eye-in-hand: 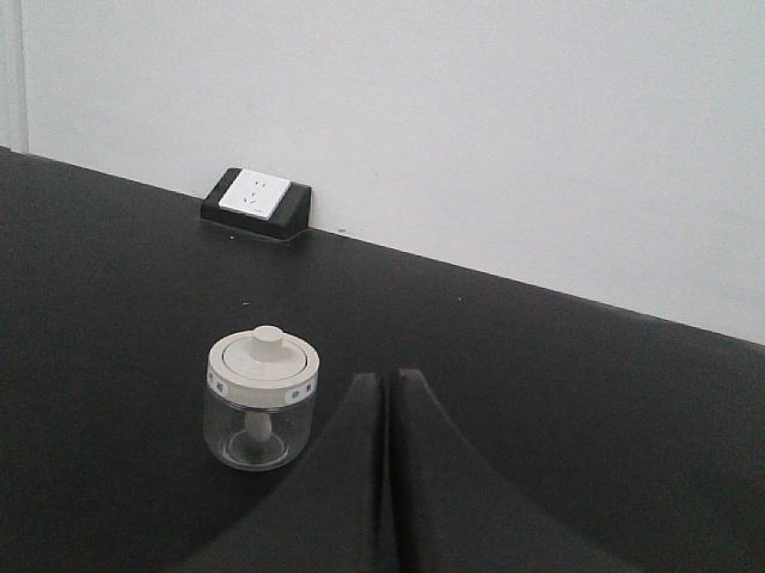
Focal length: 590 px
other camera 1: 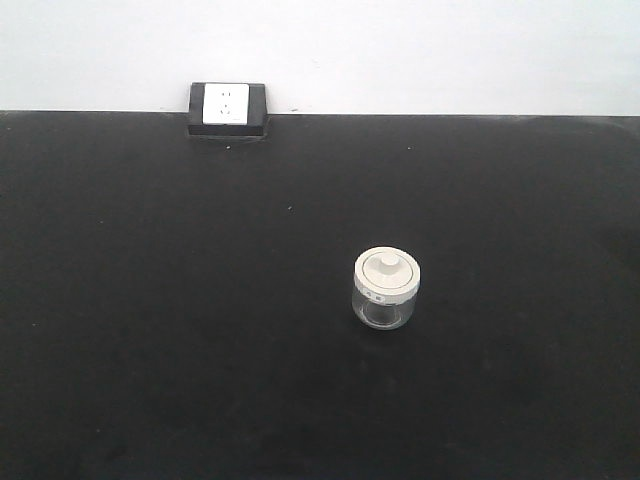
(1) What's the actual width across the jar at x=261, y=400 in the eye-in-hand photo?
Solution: Something like 7.7 cm.
